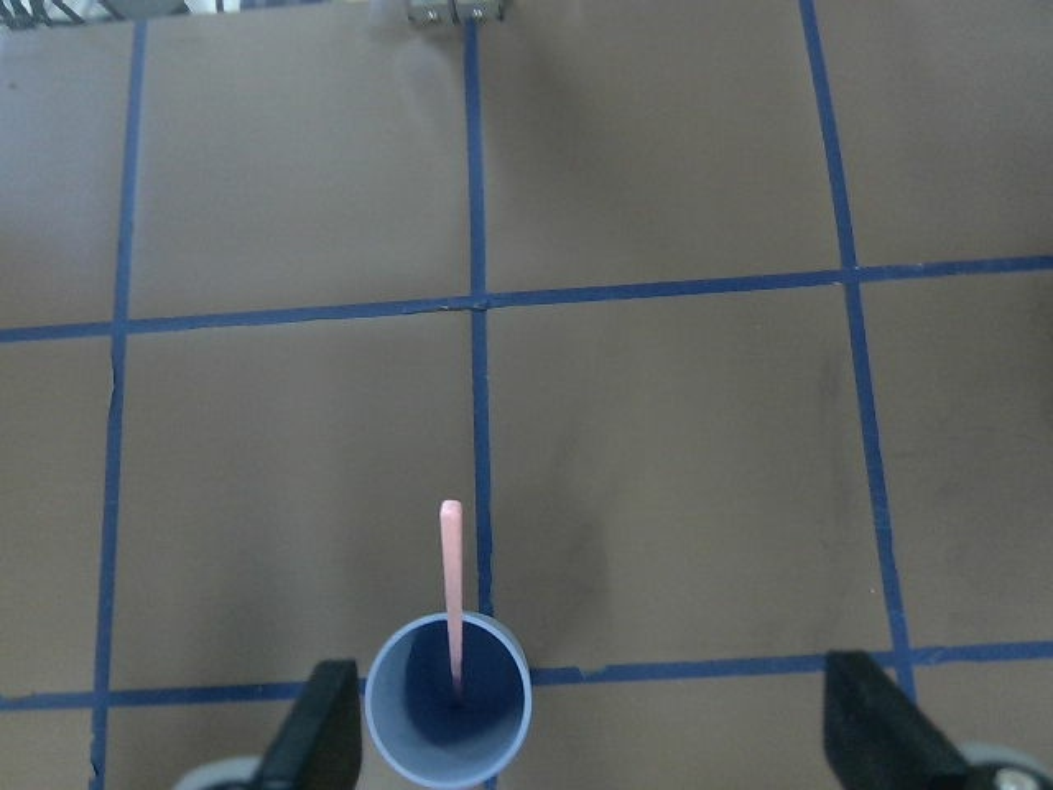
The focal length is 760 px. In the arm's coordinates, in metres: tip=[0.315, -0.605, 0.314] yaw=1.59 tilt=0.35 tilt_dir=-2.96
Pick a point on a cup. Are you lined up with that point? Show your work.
Cup: at (448, 741)
Spot straight below the gripper: (584, 619)
Gap right in the picture: about -0.075 m
Gap up in the picture: about -0.060 m
Picture right, in the arm's axes = (cos(yaw), sin(yaw)) = (cos(1.59), sin(1.59)) = (-0.019, 1.000)
Picture up, in the arm's axes = (-sin(yaw), cos(yaw)) = (-1.000, -0.019)
Move = gap right * picture right + gap up * picture up = -0.075 * (-0.019, 1.000) + (-0.060) * (-1.000, -0.019) = (0.061, -0.074) m
Goal = tip + move = (0.315, -0.605) + (0.061, -0.074) = (0.376, -0.679) m
Distance to move = sqrt(0.061^2 + (-0.074)^2) = 0.096 m
Lined up (within 0.02 m)? 0.096 >= 0.02, so no
